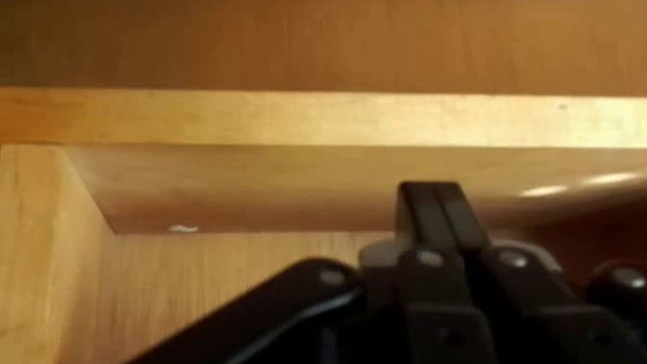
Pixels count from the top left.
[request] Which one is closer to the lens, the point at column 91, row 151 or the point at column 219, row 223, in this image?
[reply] the point at column 91, row 151
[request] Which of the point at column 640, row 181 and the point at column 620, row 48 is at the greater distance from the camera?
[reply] the point at column 620, row 48
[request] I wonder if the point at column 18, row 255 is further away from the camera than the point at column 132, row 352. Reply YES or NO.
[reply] NO
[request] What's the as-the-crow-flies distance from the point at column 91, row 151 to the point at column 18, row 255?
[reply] 3.8 centimetres
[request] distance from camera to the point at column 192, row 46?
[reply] 37.5 centimetres
